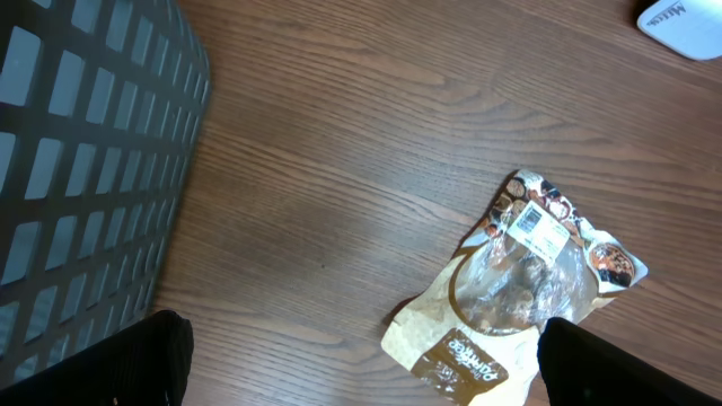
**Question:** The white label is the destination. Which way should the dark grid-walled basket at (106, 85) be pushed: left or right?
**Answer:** right

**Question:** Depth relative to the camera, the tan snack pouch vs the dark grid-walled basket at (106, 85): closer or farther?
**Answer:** farther

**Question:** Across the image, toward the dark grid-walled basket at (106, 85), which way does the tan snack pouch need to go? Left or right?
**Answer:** left

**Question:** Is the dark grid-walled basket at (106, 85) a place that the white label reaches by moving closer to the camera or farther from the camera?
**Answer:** closer

